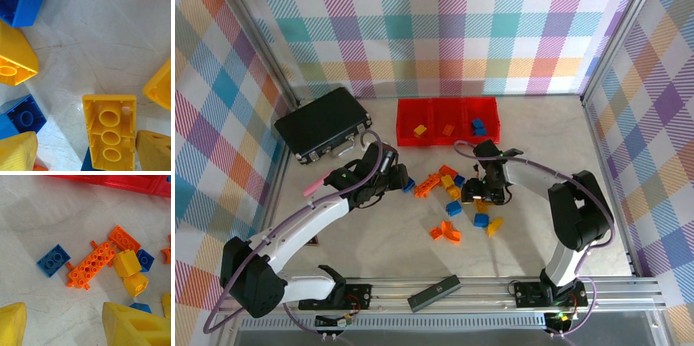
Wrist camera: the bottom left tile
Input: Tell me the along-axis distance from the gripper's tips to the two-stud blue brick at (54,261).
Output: Approx. 15.1 cm.
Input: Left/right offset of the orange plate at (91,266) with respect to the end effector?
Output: That's 4.9 cm to the right.
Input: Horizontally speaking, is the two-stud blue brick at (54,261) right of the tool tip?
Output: no
